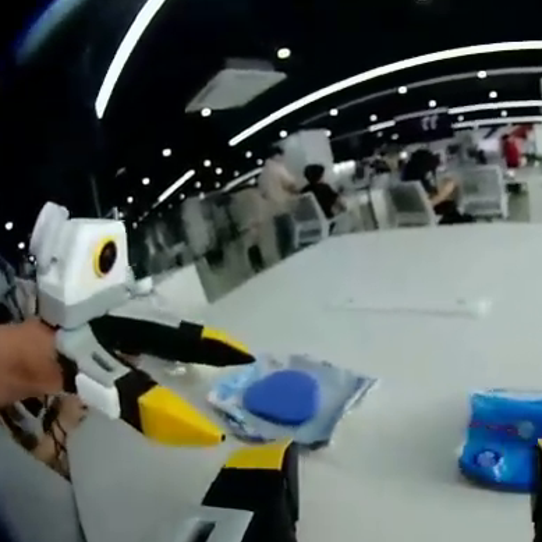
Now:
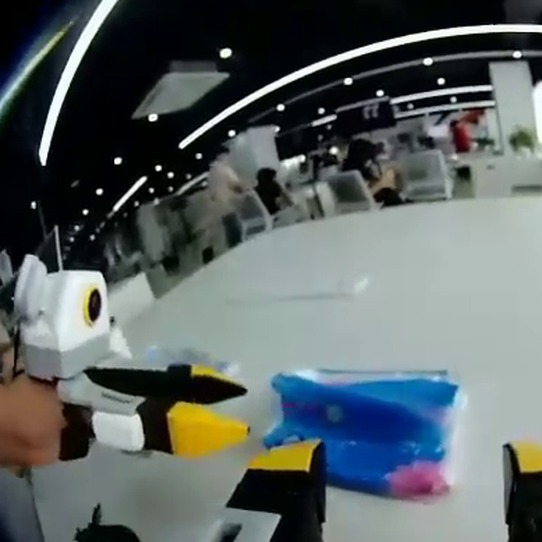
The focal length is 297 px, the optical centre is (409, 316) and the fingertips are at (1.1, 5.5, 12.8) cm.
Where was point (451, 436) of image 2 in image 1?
out of view
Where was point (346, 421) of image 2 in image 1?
[534, 435]
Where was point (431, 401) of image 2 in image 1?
out of view
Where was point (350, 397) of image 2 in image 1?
[538, 414]
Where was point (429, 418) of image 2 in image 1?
out of view
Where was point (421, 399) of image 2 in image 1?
out of view
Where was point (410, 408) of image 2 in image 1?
out of view
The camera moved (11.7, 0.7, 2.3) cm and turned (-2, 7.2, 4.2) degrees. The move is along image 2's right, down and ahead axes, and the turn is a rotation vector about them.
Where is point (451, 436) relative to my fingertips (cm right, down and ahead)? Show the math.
Match in image 1: out of view, so can't triangulate
Estimated depth ≈ 18.7 cm
Right of the camera ≈ 2.8 cm
Down from the camera ≈ 8.1 cm
Offset = (right, down, depth) - fingertips = (2.8, 8.1, 18.7) - (1.1, 5.5, 12.8) = (1.7, 2.6, 5.9) cm
Would closing now pinch that exact spot? no
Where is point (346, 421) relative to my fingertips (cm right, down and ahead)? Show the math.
Match in image 1: (534, 435)
Lens distortion: too large to triangulate
Estimated depth ≈ 18.4 cm
Right of the camera ≈ -4.2 cm
Down from the camera ≈ 7.0 cm
Offset = (right, down, depth) - fingertips = (-4.2, 7.0, 18.4) - (1.1, 5.5, 12.8) = (-5.3, 1.5, 5.6) cm
Would closing now pinch that exact spot? no
